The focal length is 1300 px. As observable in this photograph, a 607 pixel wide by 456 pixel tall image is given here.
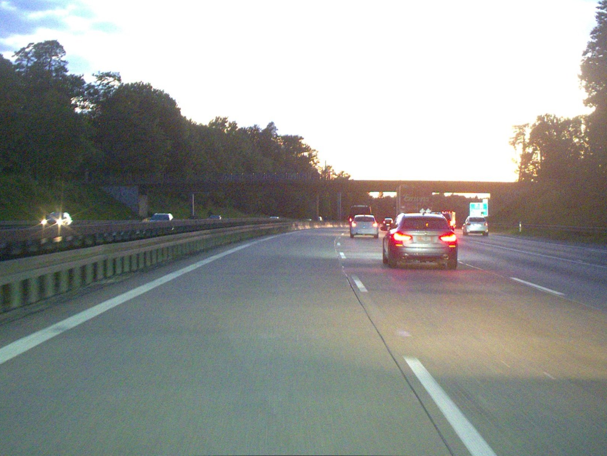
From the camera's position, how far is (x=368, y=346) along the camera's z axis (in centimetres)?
1427

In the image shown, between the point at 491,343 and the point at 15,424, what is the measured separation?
282 inches

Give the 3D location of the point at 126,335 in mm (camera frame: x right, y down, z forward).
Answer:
(-2048, 1232, 14985)

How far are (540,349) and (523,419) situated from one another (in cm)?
500

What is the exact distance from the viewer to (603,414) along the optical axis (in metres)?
9.72

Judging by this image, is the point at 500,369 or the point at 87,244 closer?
the point at 500,369

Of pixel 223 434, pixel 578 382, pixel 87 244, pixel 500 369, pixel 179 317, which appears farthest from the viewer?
pixel 87 244

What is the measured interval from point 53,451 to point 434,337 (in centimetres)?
794

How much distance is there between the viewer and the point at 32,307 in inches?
759

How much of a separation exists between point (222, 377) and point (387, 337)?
13.4 feet

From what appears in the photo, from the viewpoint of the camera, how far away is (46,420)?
9.14 meters

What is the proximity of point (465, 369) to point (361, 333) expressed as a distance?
337 cm

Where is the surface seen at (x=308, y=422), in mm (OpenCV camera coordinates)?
(38, 1377, 9287)

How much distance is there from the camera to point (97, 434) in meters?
8.70

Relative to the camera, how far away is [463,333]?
15974 millimetres

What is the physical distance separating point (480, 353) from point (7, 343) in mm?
5081

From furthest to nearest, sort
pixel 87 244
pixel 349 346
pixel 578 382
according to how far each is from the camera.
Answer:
pixel 87 244
pixel 349 346
pixel 578 382

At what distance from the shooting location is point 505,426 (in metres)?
9.15

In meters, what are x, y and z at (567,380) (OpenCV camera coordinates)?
(2.37, 1.36, 11.71)

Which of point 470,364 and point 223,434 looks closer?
point 223,434

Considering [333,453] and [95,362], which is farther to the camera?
[95,362]

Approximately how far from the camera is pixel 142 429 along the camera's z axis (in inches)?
348

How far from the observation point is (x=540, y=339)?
15.3m
